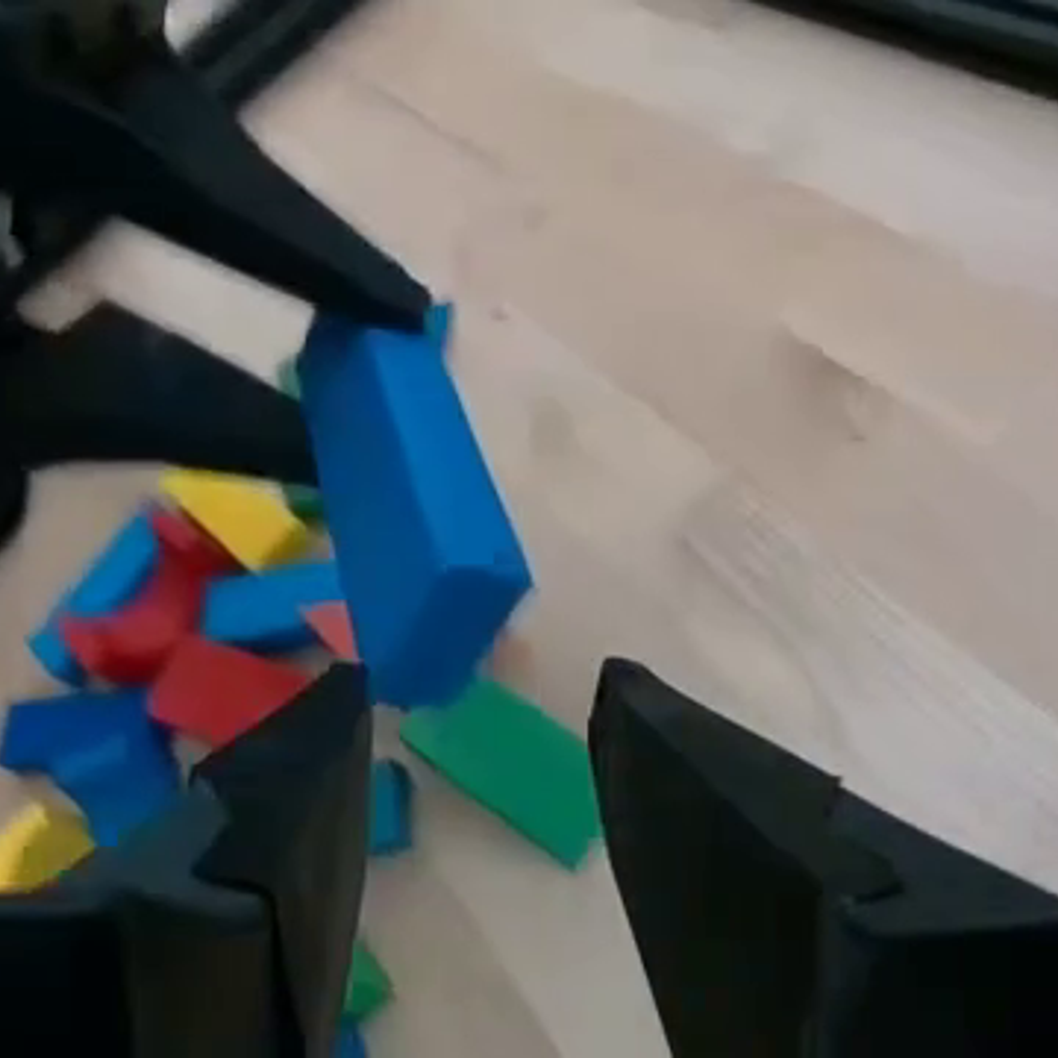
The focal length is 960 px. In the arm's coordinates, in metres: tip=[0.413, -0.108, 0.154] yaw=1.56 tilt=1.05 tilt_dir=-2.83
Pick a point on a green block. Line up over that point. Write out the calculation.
Green block: at (506, 753)
Going straight down, the gripper lands at: (773, 945)
Error right in the image ≈ -0.056 m
Error up in the image ≈ 0.050 m
Image right, in the arm's axes = (cos(yaw), sin(yaw)) = (cos(1.56), sin(1.56)) = (0.011, 1.000)
Image up, in the arm's axes = (-sin(yaw), cos(yaw)) = (-1.000, 0.011)
Move = error right × image right + error up × image up = -0.056 × (0.011, 1.000) + 0.050 × (-1.000, 0.011) = (-0.051, -0.055) m
New position = tip + move = (0.413, -0.108) + (-0.051, -0.055) = (0.362, -0.163) m
Distance to move = √((-0.051)² + (-0.055)²) = 0.075 m
Lined up before the move (within 0.02 m)? 0.075 ≥ 0.02, so no
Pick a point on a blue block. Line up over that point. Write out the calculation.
Blue block: at (430, 553)
Going straight down, the gripper lands at: (773, 945)
Error right in the image ≈ -0.011 m
Error up in the image ≈ 0.026 m
Image right, in the arm's axes = (cos(yaw), sin(yaw)) = (cos(1.56), sin(1.56)) = (0.011, 1.000)
Image up, in the arm's axes = (-sin(yaw), cos(yaw)) = (-1.000, 0.011)
Move = error right × image right + error up × image up = -0.011 × (0.011, 1.000) + 0.026 × (-1.000, 0.011) = (-0.026, -0.011) m
New position = tip + move = (0.413, -0.108) + (-0.026, -0.011) = (0.387, -0.119) m
Distance to move = √((-0.026)² + (-0.011)²) = 0.028 m
Lined up before the move (within 0.02 m)? 0.028 ≥ 0.02, so no
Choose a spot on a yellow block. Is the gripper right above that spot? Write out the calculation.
Yellow block: at (233, 504)
Going straight down, the gripper lands at: (773, 945)
Error right in the image ≈ -0.153 m
Error up in the image ≈ 0.160 m
Image right, in the arm's axes = (cos(yaw), sin(yaw)) = (cos(1.56), sin(1.56)) = (0.011, 1.000)
Image up, in the arm's axes = (-sin(yaw), cos(yaw)) = (-1.000, 0.011)
Move = error right × image right + error up × image up = -0.153 × (0.011, 1.000) + 0.160 × (-1.000, 0.011) = (-0.162, -0.151) m
New position = tip + move = (0.413, -0.108) + (-0.162, -0.151) = (0.251, -0.259) m
Distance to move = √((-0.162)² + (-0.151)²) = 0.221 m
Lined up (within 0.02 m)? 0.221 ≥ 0.02, so no
